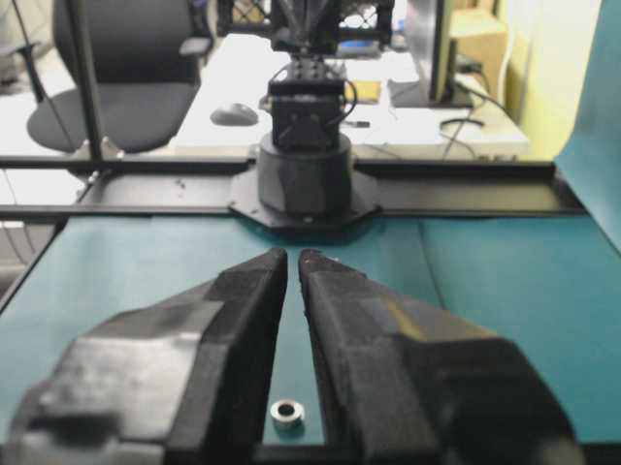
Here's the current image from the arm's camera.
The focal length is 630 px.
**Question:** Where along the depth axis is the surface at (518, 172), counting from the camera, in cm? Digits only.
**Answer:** 88.7

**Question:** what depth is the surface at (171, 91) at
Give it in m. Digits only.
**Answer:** 1.959

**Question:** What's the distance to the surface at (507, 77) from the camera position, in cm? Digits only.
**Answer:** 215.5

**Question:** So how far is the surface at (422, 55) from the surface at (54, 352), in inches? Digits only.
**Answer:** 31.8

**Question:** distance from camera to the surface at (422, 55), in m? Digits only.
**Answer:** 1.098

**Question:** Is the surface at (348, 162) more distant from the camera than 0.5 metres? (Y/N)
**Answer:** Y

